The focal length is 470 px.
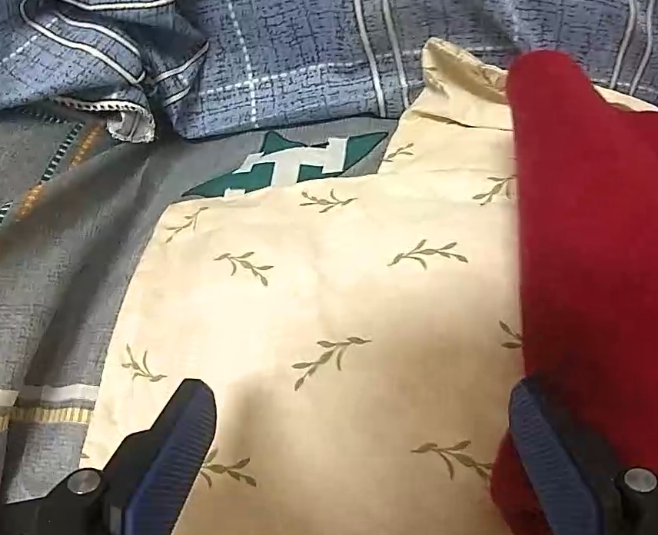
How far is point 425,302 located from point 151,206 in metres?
0.155

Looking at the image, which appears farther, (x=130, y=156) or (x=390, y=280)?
(x=130, y=156)

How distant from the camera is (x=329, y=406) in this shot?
137mm

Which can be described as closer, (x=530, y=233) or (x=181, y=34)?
(x=530, y=233)

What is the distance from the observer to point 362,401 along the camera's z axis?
0.136 meters

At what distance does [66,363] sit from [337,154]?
6.41 inches

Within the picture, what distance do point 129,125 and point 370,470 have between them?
20.3 cm

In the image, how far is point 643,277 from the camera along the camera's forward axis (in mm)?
112

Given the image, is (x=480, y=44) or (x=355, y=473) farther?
(x=480, y=44)

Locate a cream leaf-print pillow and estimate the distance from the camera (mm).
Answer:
(324,341), 151 mm

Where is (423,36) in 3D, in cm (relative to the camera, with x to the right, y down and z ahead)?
(4.7, -12.0, 22.1)

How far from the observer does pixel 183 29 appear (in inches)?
8.72

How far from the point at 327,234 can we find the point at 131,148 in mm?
126

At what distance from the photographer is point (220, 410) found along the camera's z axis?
0.475 ft

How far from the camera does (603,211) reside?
0.127 metres

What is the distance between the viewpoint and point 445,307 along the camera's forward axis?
0.496 ft

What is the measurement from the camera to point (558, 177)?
0.463ft

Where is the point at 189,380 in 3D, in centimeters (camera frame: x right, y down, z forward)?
(-3.4, 2.7, 11.0)
